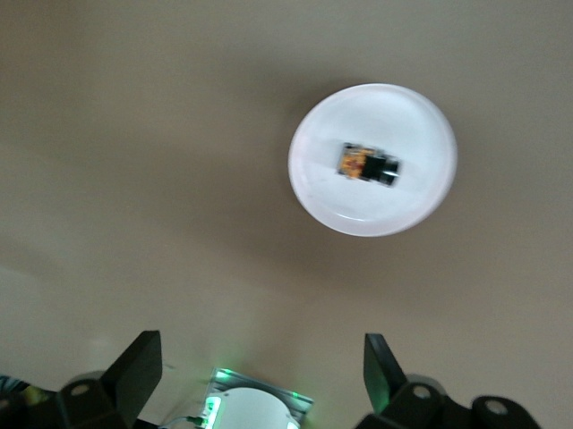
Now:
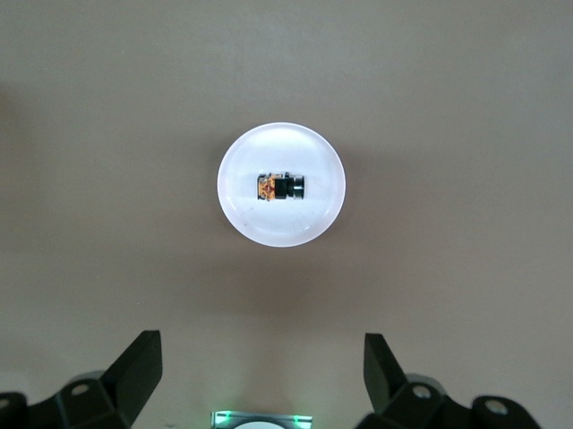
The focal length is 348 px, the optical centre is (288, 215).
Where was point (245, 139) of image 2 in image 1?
[343, 96]
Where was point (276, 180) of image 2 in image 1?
[366, 158]
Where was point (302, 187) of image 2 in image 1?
[394, 173]
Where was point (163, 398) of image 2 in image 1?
[168, 339]
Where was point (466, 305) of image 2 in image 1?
[522, 347]
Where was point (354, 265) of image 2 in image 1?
[416, 273]
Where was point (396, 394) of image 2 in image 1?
on the gripper
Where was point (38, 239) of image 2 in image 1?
[70, 147]
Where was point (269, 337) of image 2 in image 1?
[295, 316]
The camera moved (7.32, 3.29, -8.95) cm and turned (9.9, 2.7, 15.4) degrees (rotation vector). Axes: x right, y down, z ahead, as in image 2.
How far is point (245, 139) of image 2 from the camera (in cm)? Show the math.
In image 1: (343, 96)
Lens distortion: small
Without the rotation = (343, 96) rotated by (-9.9, -2.7, -15.4) degrees = (300, 152)
Shift in x = 300 - 245 = 55 px
Pixels from centre = 300 - 288 = 12 px
Depth = (focal length · move right - pixels from centre · move ahead) / shift = (348 · 7.32 - 12 · (-8.95)) / 55 = (2547.36 - (-107.4)) / 55 = 2654.76 / 55 = 48.3 cm
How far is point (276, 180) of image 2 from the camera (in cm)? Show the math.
In image 1: (366, 158)
Lens distortion: small
Without the rotation = (366, 158) rotated by (-9.9, -2.7, -15.4) degrees = (338, 202)
Shift in x = 338 - 276 = 62 px
Pixels from centre = 338 - 288 = 50 px
Depth = (focal length · move right - pixels from centre · move ahead) / shift = (348 · 7.32 - 50 · (-8.95)) / 62 = (2547.36 - (-447.5)) / 62 = 2994.86 / 62 = 48.3 cm
